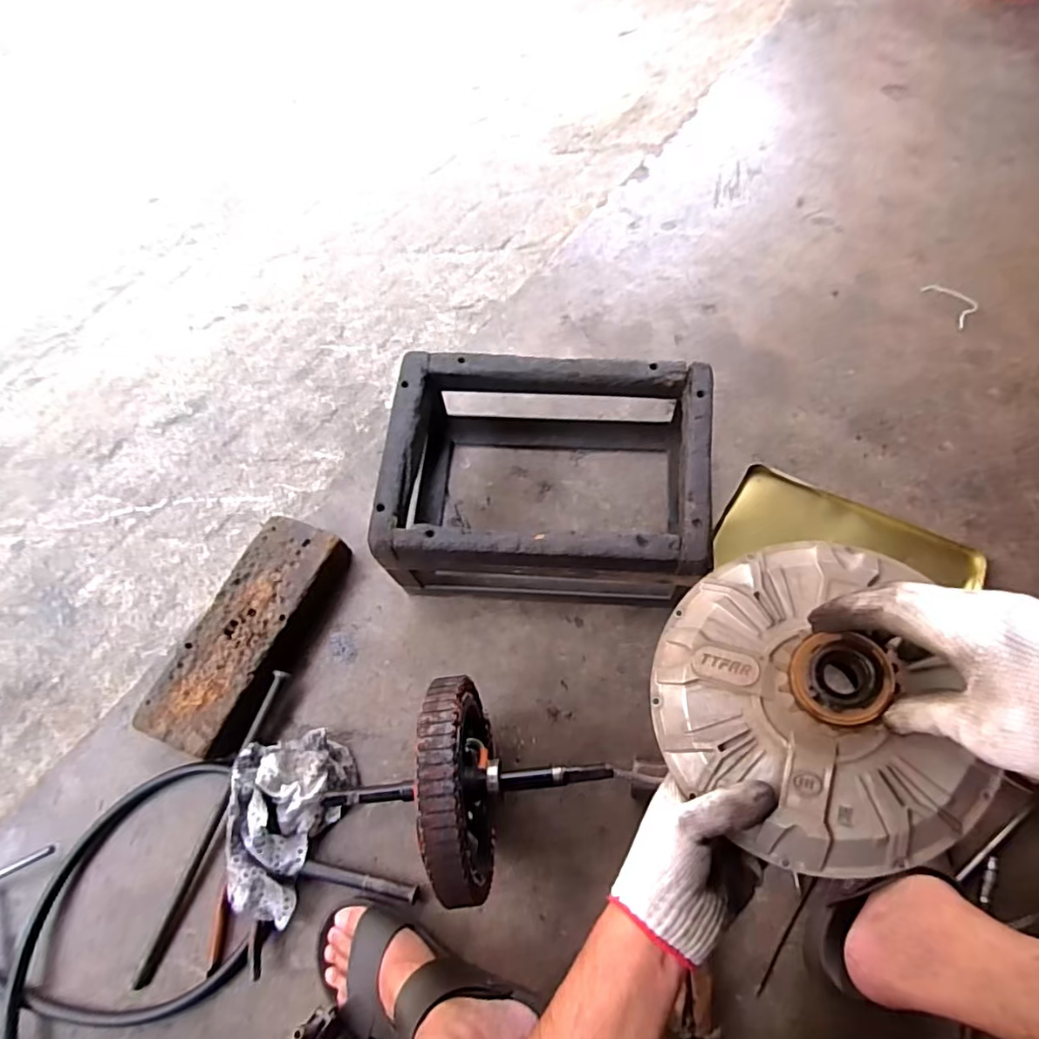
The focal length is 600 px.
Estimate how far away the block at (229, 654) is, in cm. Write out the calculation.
Opposite edges: (323, 530), (171, 748)
Real span ~ 31.8 cm
Apparent span = sqrt((323 - 171)**2 + (748 - 530)**2) = 266 px
Depth = focal length * real span / apparent span = 600 * 31.8 / 266 = 71.7 cm
